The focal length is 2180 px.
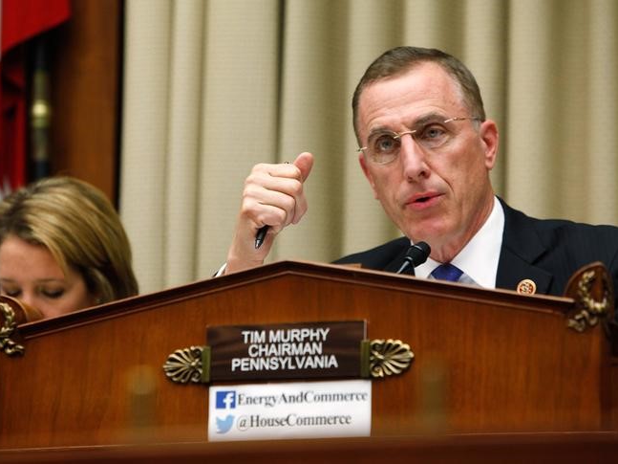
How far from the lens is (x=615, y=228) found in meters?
4.81

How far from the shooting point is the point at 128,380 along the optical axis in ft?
10.4

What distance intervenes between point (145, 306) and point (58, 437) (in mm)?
230

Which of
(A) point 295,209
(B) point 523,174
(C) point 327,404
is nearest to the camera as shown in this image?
(C) point 327,404

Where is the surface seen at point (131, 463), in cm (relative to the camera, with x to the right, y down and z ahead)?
(-18, 23, 216)

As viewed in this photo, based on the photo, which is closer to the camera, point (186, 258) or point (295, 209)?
point (295, 209)

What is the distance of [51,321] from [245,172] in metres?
3.33

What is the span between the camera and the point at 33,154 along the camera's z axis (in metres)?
7.04

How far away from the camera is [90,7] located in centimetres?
719

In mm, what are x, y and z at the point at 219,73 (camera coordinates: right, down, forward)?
(-278, -491, 6744)

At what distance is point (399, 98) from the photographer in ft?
17.0

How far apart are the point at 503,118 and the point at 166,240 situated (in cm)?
112

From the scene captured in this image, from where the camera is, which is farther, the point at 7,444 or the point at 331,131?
the point at 331,131

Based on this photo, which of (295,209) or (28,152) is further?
(28,152)

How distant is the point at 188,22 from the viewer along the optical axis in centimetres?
687

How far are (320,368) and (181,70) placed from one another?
155 inches

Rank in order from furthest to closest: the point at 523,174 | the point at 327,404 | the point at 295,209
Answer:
the point at 523,174 → the point at 295,209 → the point at 327,404

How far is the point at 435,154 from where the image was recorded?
5.06 metres

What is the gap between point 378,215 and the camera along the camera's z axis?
6.55 m

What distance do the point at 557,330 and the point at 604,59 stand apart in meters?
3.53

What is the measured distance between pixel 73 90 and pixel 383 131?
225 cm

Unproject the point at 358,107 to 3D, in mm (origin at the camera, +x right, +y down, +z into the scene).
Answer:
(124, -310, 5438)

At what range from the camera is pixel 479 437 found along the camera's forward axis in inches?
86.3
